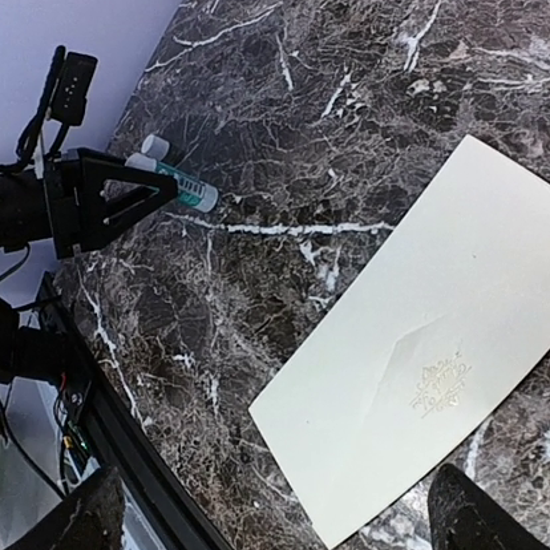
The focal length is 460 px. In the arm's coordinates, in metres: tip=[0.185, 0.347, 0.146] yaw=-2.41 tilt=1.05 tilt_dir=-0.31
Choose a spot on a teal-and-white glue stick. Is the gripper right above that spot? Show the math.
Teal-and-white glue stick: pixel (197, 193)
Where the gripper would land: (470, 455)
Gap right in the picture ≈ -0.195 m
Gap up in the picture ≈ 0.210 m
Picture right, in the arm's axes = (cos(yaw), sin(yaw)) = (cos(-2.41), sin(-2.41)) = (-0.744, -0.668)
Picture up, in the arm's axes = (-sin(yaw), cos(yaw)) = (0.668, -0.744)
Move = gap right × picture right + gap up × picture up = -0.195 × (-0.744, -0.668) + 0.210 × (0.668, -0.744) = (0.285, -0.026) m
New position = tip + move = (0.185, 0.347) + (0.285, -0.026) = (0.470, 0.321) m
Length of the move = √(0.285² + (-0.026)²) = 0.286 m
Lined up (within 0.02 m)? 0.286 ≥ 0.02, so no
